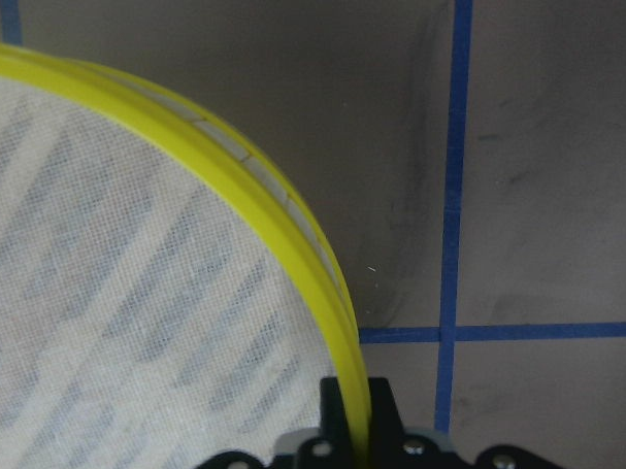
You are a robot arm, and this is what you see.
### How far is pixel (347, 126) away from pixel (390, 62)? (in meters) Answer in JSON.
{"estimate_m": 0.042}

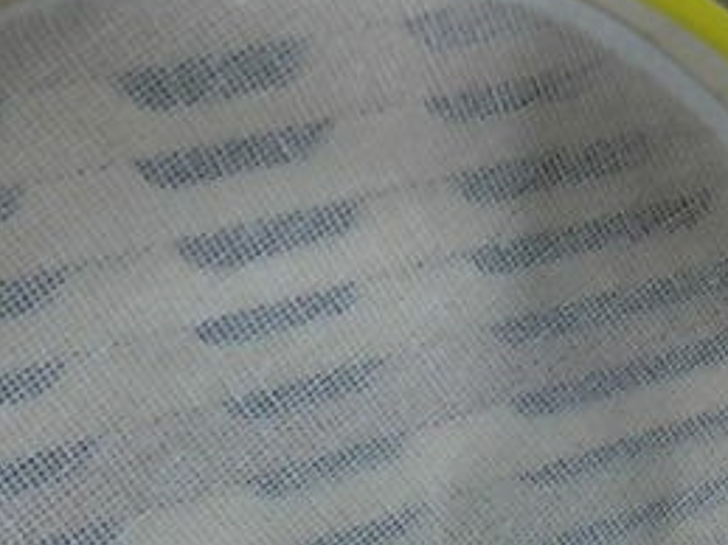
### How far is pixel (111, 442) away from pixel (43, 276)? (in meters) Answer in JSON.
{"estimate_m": 0.028}

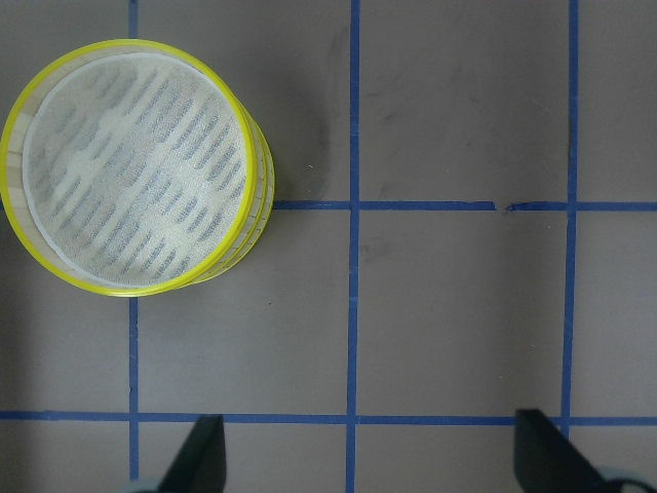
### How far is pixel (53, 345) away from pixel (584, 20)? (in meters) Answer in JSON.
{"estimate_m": 0.682}

